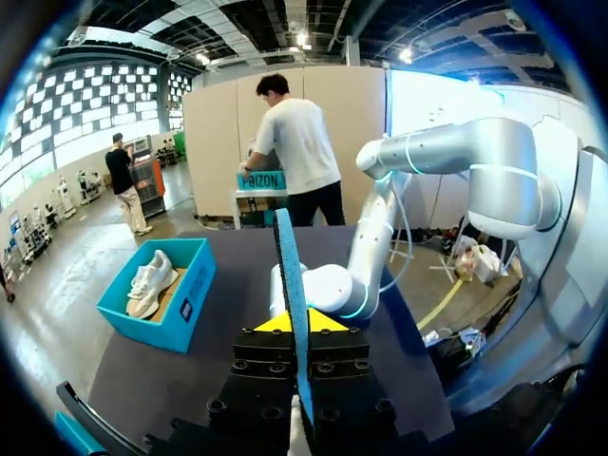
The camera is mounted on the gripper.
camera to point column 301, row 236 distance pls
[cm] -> Approximately 92.4 centimetres
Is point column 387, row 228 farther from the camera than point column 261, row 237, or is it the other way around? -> Point column 261, row 237
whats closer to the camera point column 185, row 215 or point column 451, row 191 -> Point column 451, row 191
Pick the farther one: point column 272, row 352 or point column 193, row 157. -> Point column 193, row 157
